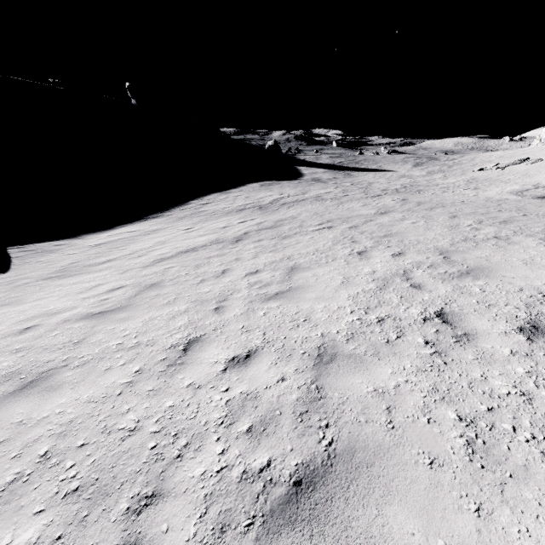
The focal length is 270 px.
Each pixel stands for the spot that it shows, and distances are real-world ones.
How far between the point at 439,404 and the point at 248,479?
6.71 ft

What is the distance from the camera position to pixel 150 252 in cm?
1248

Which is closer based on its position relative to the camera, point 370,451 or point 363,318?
point 370,451

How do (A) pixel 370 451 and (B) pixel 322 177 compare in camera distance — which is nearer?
(A) pixel 370 451

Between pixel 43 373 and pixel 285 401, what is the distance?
12.2 ft

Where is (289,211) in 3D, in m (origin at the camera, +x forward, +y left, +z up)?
(17.67, -1.08, 3.95)

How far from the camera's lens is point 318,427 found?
8.93 feet

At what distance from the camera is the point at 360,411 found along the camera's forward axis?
2852mm

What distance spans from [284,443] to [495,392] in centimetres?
230

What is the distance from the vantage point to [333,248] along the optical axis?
9.20m

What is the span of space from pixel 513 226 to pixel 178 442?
1152cm

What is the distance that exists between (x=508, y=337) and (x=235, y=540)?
4091mm

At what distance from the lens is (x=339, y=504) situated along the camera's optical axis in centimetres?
207

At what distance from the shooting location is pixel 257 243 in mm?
11539

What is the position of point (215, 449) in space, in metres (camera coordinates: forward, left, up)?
(2.63, 0.55, -1.71)

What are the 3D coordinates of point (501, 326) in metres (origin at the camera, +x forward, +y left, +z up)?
(4.02, -3.37, -0.80)

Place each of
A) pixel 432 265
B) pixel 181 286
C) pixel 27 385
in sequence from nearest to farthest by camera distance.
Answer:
pixel 27 385 < pixel 432 265 < pixel 181 286

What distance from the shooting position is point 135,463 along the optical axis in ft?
8.46

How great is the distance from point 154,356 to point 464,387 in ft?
13.7

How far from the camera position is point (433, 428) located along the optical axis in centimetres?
258

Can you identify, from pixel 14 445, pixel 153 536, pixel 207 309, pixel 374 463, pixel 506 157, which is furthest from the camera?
pixel 506 157

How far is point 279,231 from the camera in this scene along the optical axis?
12977mm

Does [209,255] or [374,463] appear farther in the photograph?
[209,255]
